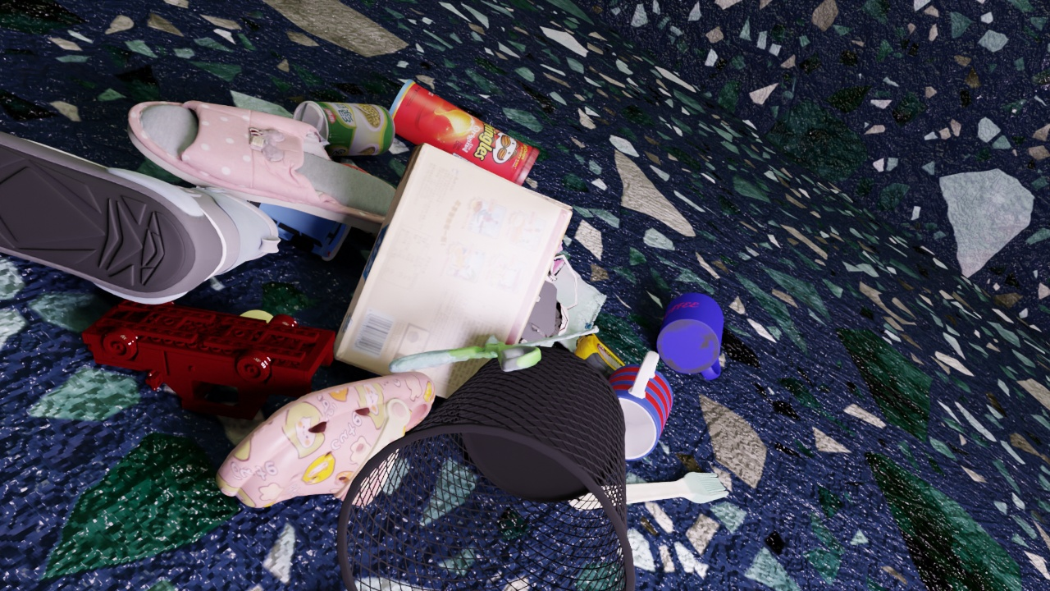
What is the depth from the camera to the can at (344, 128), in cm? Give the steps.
Edge pixels: (293, 118), (393, 123)
Physical span parallel to the image plane ≈ 12.8 cm
Apparent span = √((393 − 293)² + (123 − 118)²) = 100 px
Focal length ≈ 750 px
Depth = focal length × physical span ÷ apparent span = 750 × 12.8 ÷ 100 = 96.0 cm
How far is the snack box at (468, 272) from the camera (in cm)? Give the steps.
Edge pixels: (465, 159), (377, 374)
Physical span parallel to the image plane ≈ 21.5 cm
Apparent span = √((465 − 377)² + (374 − 159)²) = 232 px
Depth = focal length × physical span ÷ apparent span = 750 × 21.5 ÷ 232 = 69.5 cm
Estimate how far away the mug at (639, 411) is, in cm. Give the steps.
Edge pixels: (626, 365), (645, 456)
Physical span parallel to the image plane ≈ 9.7 cm
Apparent span = √((645 − 626)² + (456 − 365)²) = 93 px
Depth = focal length × physical span ÷ apparent span = 750 × 9.7 ÷ 93 = 78.2 cm
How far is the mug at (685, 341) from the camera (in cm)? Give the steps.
Edge pixels: (690, 292), (690, 374)
Physical span parallel to the image plane ≈ 10.8 cm
Apparent span = 374 − 292 = 82 px
Depth = focal length × physical span ÷ apparent span = 750 × 10.8 ÷ 82 = 98.8 cm
